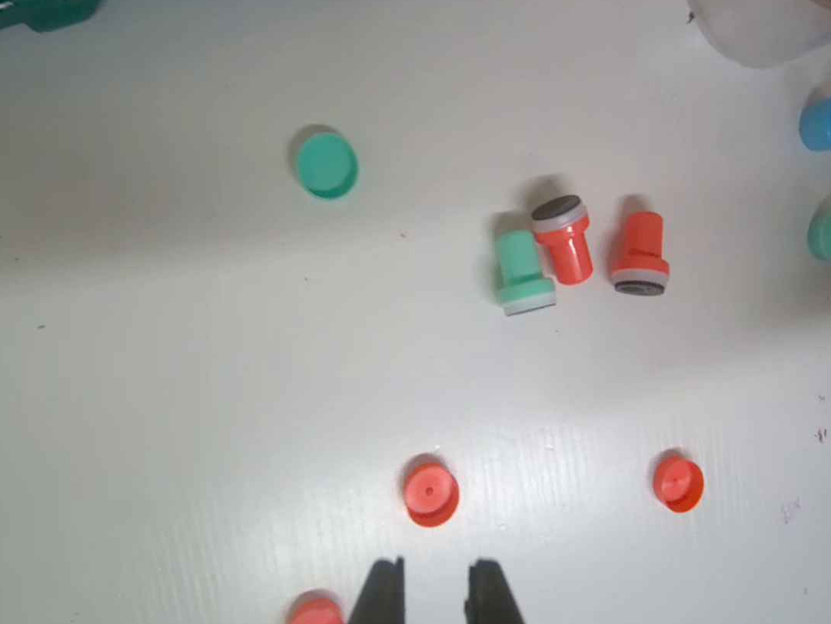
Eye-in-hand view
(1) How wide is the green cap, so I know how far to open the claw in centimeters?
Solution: 2.6
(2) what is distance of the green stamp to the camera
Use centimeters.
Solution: 23.3
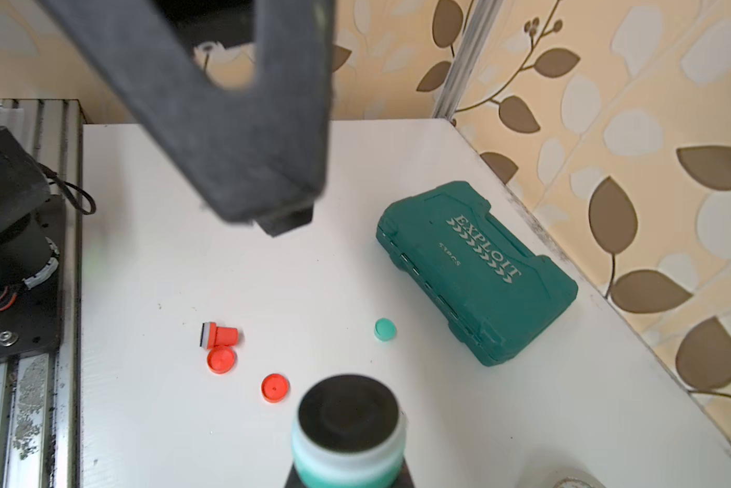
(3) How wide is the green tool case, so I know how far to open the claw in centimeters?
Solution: 23.8
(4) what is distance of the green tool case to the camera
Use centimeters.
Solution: 45.0
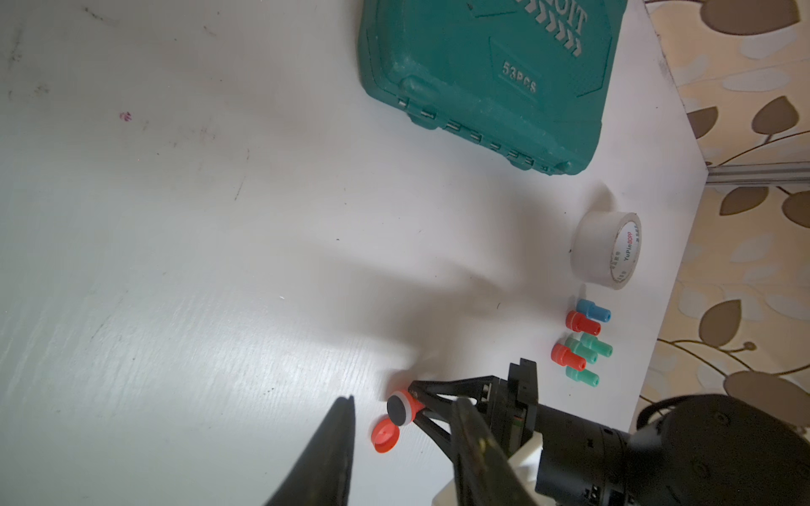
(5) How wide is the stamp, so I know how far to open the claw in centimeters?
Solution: 2.7
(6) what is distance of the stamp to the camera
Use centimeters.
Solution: 25.2
